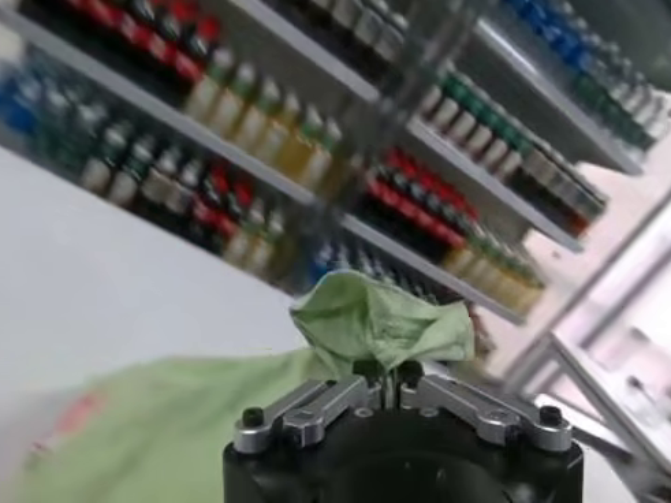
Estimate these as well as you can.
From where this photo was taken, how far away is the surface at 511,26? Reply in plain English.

The depth of the surface at 511,26 is 135.0 cm.

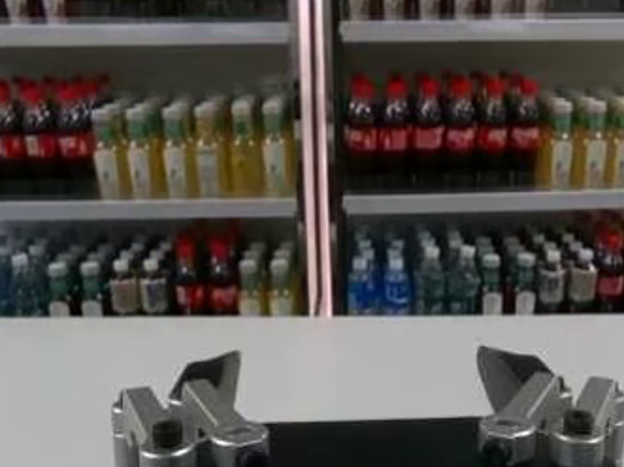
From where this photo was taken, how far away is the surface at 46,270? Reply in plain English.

The depth of the surface at 46,270 is 150.2 cm.

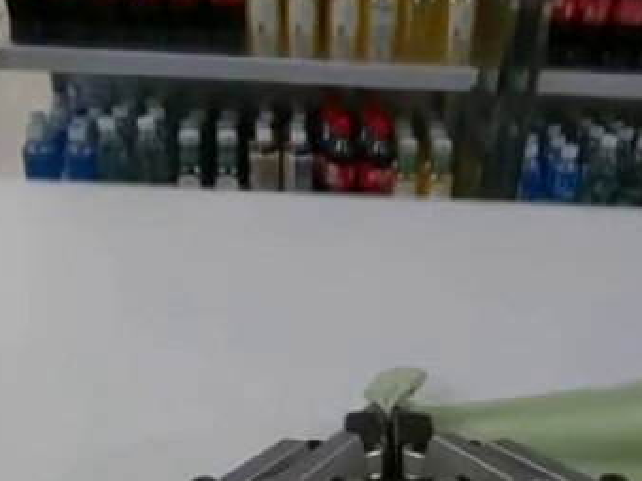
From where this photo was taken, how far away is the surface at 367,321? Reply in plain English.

The depth of the surface at 367,321 is 29.8 cm.

